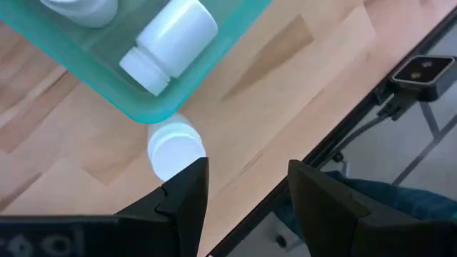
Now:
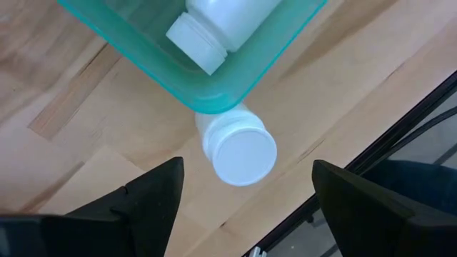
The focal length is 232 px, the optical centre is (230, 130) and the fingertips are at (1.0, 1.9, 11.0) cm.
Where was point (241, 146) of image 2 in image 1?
[175, 150]
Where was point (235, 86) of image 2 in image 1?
[172, 103]
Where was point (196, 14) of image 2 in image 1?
[144, 49]
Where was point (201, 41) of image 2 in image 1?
[147, 69]
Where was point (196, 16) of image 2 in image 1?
[143, 50]
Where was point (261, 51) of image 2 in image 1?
[194, 77]
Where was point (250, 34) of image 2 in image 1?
[188, 65]
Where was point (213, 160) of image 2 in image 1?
[152, 162]
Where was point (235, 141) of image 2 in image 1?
[169, 145]
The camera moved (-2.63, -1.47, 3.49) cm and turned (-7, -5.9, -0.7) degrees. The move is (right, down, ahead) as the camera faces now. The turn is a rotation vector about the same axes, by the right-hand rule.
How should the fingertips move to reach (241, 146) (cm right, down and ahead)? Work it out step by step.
Same point in image 1: (175, 150)
Lens distortion: small
Corrected for the turn = (175, 150) rotated by (7, 5.9, 0.7) degrees = (200, 121)
Parallax in x = 200 − 241 = -41 px
Pixels from centre = 200 − 230 = -30 px
Depth = (focal length × move right − pixels from centre × move ahead) / parallax = (232 × (-2.63) − (-30) × 3.49) / (-41) = (-610.16 − (-104.7)) / (-41) = -505.46 / (-41) = 12.3 cm
Right of the camera = (x − centre x) × depth / focal length = (241 − 230) × 12.3 / 232 = 0.6 cm
Down from the camera = (y − centre y) × depth / focal length = (146 − 130) × 12.3 / 232 = 0.8 cm
Offset = (right, down, depth) − fingertips = (0.6, 0.8, 12.3) − (1.0, 1.9, 11.0) = (-0.4, -1.1, 1.3) cm
Would the fingertips close on that exact spot? no
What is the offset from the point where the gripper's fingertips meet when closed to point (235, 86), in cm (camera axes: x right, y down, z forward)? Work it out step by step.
Same point in image 1: (172, 103)
Lens distortion: small
Corrected for the turn = (172, 103) rotated by (7, 5.9, 0.7) degrees = (196, 74)
Parallax in x = 196 − 235 = -39 px
Pixels from centre = 196 − 230 = -34 px
Depth = (focal length × move right − pixels from centre × move ahead) / parallax = (232 × (-2.63) − (-34) × 3.49) / (-39) = (-610.16 − (-118.66)) / (-39) = -491.5 / (-39) = 12.6 cm
Right of the camera = (x − centre x) × depth / focal length = (235 − 230) × 12.6 / 232 = 0.3 cm
Down from the camera = (y − centre y) × depth / focal length = (86 − 130) × 12.6 / 232 = -2.4 cm
Offset = (right, down, depth) − fingertips = (0.3, -2.4, 12.6) − (1.0, 1.9, 11.0) = (-0.7, -4.3, 1.6) cm
Would the fingertips close on that exact spot? no
